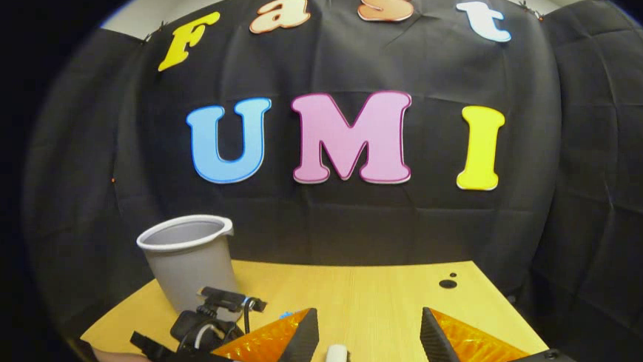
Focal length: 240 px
[request] dist pixel <474, 148> to pixel <245, 108>, in centimetres?
[reply] 72.8 cm
[request] Estimate depth: the bin at <189, 263>. Use centimetres.
[reply] 37.2 cm
[request] Looking at this photo, what's the depth of pixel <450, 292>, in centimetres?
[reply] 49.9 cm
[request] Report the depth difference of pixel <313, 306> with respect to pixel <268, 360>. Use centimetres.
[reply] 44.7 cm
[request] pixel <183, 212> vs pixel <479, 96>, which is further away
[reply] pixel <183, 212>
[request] Tell me which of pixel <245, 108> and pixel <474, 148> sits nearer to the lens.
[reply] pixel <474, 148>
